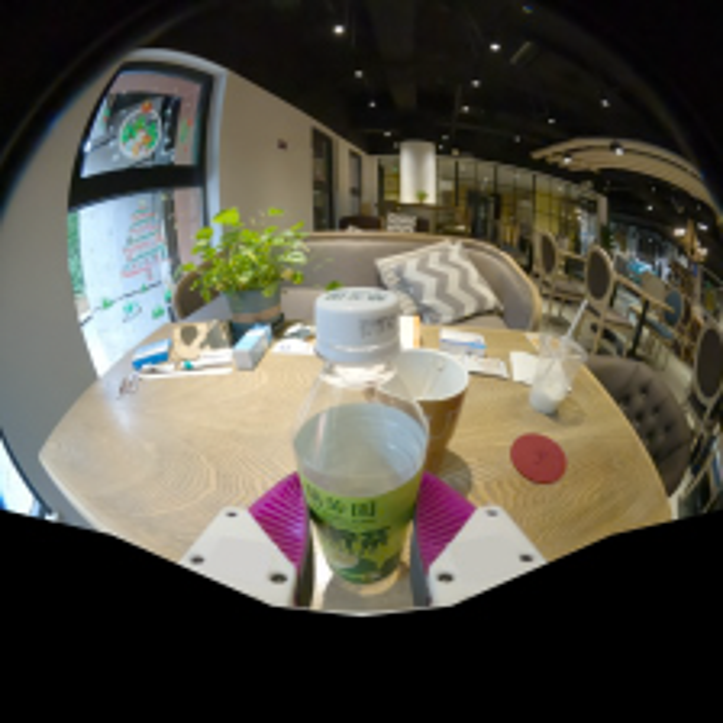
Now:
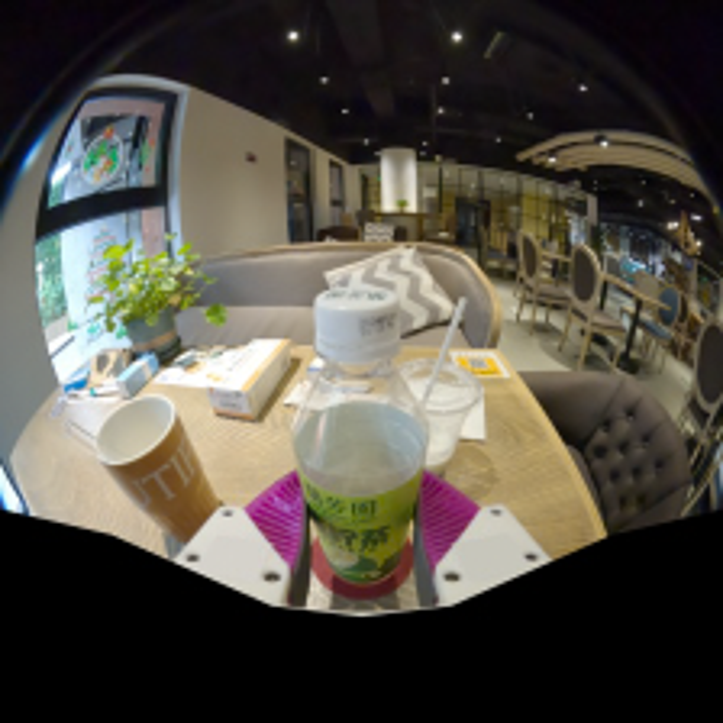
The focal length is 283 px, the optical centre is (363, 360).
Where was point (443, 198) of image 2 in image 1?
[459, 191]
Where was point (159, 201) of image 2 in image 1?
[197, 182]
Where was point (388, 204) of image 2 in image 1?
[408, 196]
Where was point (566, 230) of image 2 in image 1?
[576, 227]
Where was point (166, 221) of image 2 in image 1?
[204, 201]
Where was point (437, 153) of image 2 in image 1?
[454, 147]
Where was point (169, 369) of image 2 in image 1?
[285, 340]
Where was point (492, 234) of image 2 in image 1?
[503, 227]
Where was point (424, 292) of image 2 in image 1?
[472, 283]
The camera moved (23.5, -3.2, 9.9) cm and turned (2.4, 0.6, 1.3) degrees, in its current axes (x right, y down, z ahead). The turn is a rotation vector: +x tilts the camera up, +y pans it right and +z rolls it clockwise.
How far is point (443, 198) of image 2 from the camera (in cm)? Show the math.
Match in image 1: (459, 191)
Lens distortion: too large to triangulate
Estimated depth ≈ 514.5 cm
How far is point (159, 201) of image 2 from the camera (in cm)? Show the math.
Match in image 1: (197, 182)
Lens distortion: too large to triangulate
Estimated depth ≈ 128.3 cm
